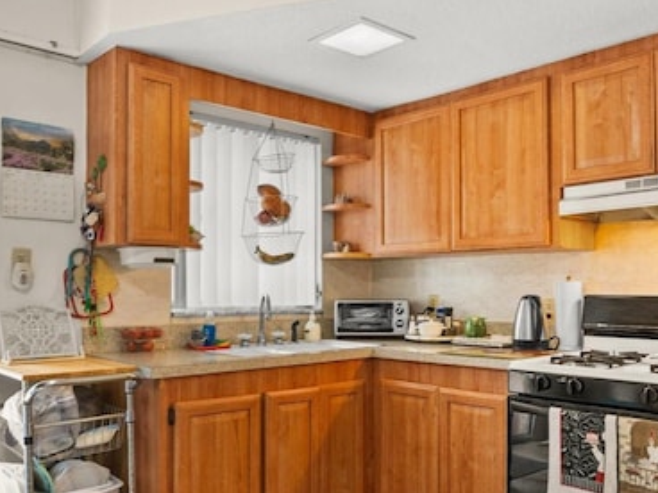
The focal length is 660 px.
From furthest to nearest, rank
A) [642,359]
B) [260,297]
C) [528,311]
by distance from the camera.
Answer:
[260,297], [528,311], [642,359]

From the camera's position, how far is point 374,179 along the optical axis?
12.5 ft

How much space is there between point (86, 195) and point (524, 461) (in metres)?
2.17

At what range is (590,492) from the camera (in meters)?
2.22

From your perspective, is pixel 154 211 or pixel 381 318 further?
pixel 381 318

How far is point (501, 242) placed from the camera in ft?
10.2

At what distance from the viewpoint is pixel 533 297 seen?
310cm

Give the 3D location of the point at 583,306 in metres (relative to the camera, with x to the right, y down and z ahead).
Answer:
(1.16, 0.28, 2.97)

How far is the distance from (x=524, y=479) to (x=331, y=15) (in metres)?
1.91

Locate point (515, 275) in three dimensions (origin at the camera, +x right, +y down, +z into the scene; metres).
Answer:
(0.96, 0.16, 3.40)

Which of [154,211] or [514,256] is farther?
[514,256]

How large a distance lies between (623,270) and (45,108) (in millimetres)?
2651

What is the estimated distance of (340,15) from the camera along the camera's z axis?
2.58 meters

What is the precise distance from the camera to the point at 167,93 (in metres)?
2.98

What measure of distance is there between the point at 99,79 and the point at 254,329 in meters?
1.44

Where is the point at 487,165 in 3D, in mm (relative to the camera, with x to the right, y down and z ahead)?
(762, -383, 3225)

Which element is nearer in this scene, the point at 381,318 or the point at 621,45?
the point at 621,45

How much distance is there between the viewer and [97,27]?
2.82 meters

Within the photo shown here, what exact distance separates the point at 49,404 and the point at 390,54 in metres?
1.98

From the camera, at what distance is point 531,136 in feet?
10.0

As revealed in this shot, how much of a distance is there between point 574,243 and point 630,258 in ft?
0.82

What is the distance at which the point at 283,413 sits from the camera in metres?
2.78

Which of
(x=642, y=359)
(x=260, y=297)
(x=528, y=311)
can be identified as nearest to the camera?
(x=642, y=359)
